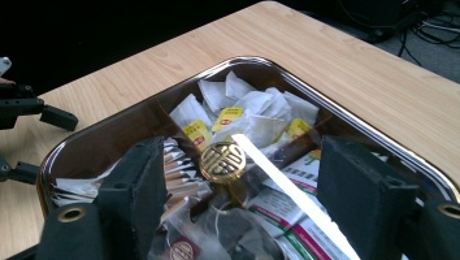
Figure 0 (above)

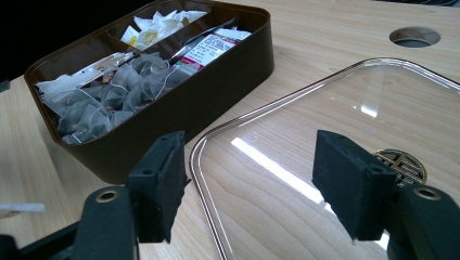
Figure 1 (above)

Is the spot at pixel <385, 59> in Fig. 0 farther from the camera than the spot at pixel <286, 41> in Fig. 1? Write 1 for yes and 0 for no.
1

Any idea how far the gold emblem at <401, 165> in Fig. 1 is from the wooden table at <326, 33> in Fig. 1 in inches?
9.6 inches.

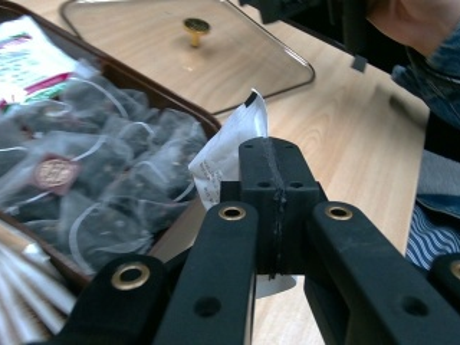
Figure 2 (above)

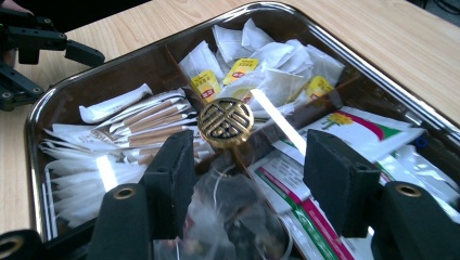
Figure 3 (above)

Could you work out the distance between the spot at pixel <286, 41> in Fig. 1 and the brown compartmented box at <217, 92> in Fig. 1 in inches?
6.4 inches.

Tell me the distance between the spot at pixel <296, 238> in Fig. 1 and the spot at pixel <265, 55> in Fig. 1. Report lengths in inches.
7.5 inches.

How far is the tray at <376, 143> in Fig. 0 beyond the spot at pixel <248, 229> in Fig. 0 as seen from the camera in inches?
1.9 inches.

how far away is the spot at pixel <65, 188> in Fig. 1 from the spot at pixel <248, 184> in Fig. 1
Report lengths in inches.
7.4 inches.

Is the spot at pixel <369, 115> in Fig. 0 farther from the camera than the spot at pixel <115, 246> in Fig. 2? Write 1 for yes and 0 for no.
1

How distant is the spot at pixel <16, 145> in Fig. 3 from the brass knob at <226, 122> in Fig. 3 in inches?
9.8 inches.

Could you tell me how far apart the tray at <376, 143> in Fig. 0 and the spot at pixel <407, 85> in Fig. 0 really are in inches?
6.9 inches.

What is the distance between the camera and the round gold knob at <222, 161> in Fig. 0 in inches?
7.8 inches.

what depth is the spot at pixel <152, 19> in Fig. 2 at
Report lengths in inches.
16.4 inches.

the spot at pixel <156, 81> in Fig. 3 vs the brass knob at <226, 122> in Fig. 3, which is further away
The spot at pixel <156, 81> in Fig. 3.

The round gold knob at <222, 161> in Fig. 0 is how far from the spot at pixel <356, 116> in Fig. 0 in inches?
5.1 inches.

